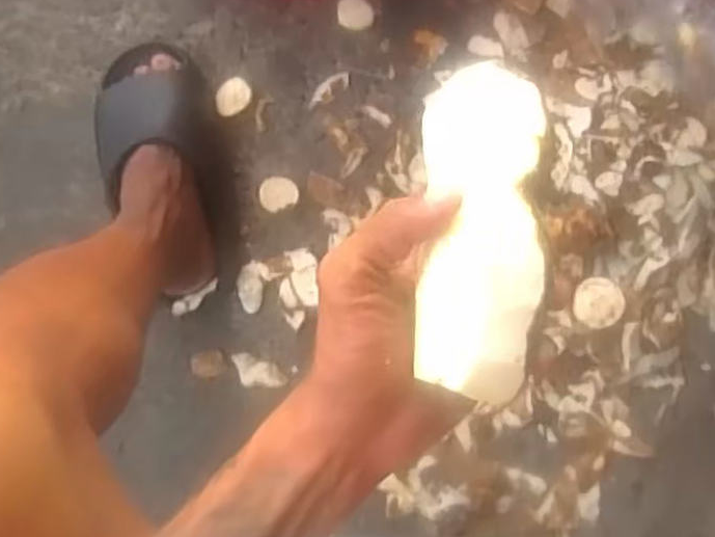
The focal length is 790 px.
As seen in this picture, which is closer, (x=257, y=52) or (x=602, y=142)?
(x=602, y=142)

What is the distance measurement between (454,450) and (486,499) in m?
0.055

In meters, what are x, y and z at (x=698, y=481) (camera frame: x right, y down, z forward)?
(0.323, 0.200, 0.711)

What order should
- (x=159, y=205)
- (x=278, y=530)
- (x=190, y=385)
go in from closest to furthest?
(x=278, y=530)
(x=159, y=205)
(x=190, y=385)

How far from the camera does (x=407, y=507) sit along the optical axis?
0.736m

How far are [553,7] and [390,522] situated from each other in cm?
52.1

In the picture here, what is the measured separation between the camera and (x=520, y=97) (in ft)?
1.163

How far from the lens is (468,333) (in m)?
0.304

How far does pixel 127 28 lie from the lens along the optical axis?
802 mm

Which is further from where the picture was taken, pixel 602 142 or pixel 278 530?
pixel 602 142

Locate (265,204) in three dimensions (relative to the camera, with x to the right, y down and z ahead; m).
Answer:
(-0.082, -0.062, 0.764)

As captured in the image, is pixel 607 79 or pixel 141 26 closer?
pixel 607 79

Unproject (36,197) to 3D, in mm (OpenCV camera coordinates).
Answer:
(-292, -69, 791)

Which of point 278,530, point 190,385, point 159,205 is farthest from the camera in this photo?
point 190,385

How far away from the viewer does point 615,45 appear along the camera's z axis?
742 mm

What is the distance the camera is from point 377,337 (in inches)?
12.34

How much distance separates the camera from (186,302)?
747 mm

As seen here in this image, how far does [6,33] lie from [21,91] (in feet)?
0.191

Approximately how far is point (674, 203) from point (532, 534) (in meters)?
0.336

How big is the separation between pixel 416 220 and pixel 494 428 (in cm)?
47.6

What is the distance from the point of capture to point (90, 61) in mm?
803

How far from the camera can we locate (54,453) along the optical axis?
1.171 ft

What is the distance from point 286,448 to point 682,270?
51.9 cm
